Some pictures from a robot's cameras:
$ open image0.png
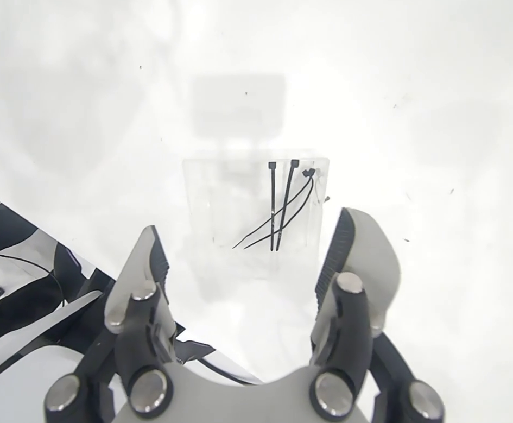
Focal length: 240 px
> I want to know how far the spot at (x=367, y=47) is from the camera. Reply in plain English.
About 16.0 cm.
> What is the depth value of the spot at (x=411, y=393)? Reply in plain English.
Somewhere near 6.5 cm.
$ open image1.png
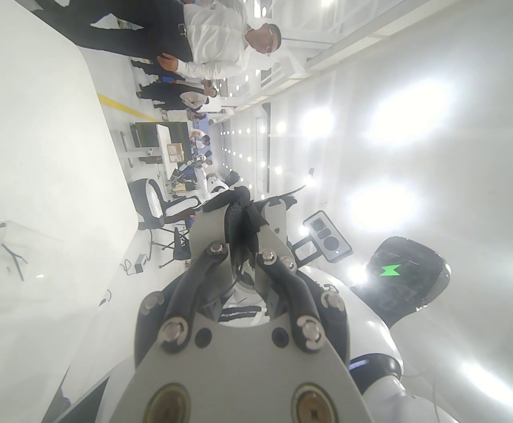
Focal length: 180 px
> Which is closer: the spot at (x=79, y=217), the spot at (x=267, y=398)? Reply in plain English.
The spot at (x=267, y=398) is the nearer one.
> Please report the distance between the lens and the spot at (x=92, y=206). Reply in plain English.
Looks like 47.1 cm.
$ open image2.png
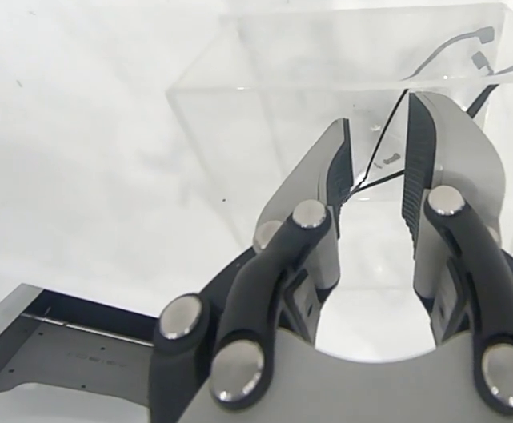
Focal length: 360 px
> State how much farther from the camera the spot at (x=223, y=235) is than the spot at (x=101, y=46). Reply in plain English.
7.3 cm behind.
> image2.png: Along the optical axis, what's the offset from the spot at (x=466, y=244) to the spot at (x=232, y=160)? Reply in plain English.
It's 9.0 cm farther away.
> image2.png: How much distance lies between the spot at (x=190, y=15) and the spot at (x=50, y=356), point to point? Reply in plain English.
That's roughly 60.2 cm.
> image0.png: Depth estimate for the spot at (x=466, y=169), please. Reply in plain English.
Looks like 18.0 cm.
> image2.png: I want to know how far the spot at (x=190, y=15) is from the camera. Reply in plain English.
Approximately 11.4 cm.
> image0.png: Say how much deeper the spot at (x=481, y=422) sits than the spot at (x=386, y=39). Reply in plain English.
Estimated 11.3 cm.
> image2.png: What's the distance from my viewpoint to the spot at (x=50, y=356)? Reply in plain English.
Approximately 62.6 cm.
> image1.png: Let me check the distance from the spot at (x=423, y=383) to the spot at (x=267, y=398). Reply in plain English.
Somewhere around 570.1 cm.
